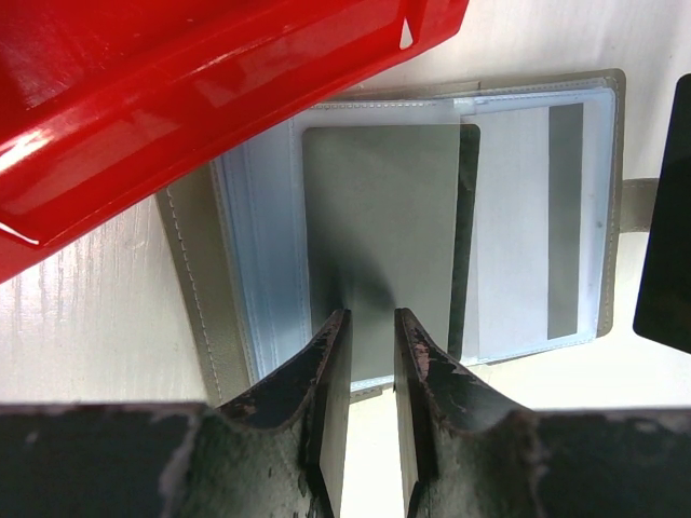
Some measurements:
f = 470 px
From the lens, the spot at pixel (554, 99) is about 14.9 centimetres away.
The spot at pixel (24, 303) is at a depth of 12.4 centimetres.
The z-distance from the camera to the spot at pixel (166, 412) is 3.4 centimetres.
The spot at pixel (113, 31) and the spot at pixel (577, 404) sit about 23.0 centimetres from each other.
